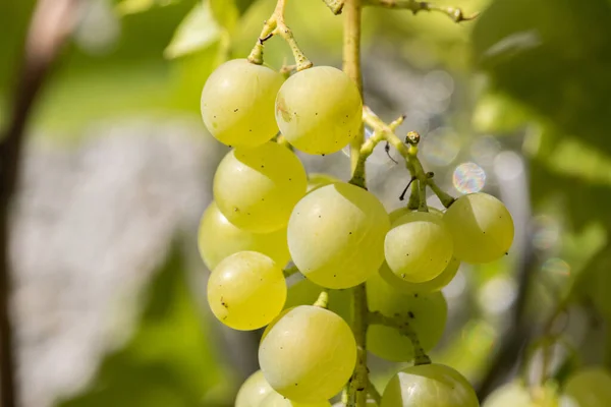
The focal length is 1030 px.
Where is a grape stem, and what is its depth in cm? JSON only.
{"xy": [403, 331], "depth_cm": 18.7}
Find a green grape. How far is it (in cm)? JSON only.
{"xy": [338, 235], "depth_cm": 16.6}
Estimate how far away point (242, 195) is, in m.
0.18
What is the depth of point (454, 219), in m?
0.17
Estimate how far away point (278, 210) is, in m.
0.18
